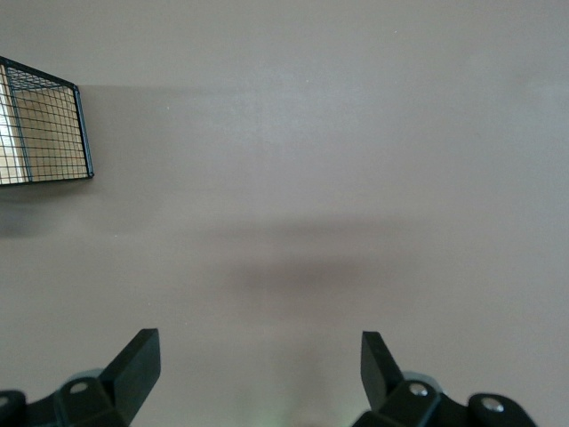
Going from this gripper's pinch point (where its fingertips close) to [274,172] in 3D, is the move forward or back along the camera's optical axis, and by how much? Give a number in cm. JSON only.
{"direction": "forward", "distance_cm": 43.3}

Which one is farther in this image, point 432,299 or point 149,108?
point 432,299

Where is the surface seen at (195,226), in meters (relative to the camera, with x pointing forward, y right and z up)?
(0.614, -0.163, -0.021)

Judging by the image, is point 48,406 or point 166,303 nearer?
point 48,406

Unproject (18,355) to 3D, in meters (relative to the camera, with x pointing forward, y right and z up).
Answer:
(0.656, -0.516, -0.270)

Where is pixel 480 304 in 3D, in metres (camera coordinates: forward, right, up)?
(0.635, 0.361, -0.167)

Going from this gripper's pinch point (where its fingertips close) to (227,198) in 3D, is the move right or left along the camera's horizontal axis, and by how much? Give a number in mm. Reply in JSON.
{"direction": "left", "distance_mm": 94}

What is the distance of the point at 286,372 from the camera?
0.660m

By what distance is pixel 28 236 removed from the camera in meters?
0.618

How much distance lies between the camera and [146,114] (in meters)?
0.583

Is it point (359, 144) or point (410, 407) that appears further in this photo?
point (359, 144)

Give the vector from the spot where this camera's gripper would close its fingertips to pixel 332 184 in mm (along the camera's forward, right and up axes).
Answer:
(436, 91, 112)

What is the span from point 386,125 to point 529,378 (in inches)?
22.09

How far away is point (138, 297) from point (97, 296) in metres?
0.077

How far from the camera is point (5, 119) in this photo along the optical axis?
43.5cm

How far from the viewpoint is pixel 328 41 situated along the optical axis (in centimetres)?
56.2

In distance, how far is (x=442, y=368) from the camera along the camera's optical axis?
65.7 cm

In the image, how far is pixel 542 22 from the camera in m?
0.555

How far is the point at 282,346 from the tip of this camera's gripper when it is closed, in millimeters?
523

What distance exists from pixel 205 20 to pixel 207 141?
0.195 m

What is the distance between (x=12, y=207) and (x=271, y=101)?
498 millimetres

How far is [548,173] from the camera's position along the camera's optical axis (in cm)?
59.5

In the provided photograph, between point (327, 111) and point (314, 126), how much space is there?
0.033 m

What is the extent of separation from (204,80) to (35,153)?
29.7cm

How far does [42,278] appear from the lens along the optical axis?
63.1 centimetres
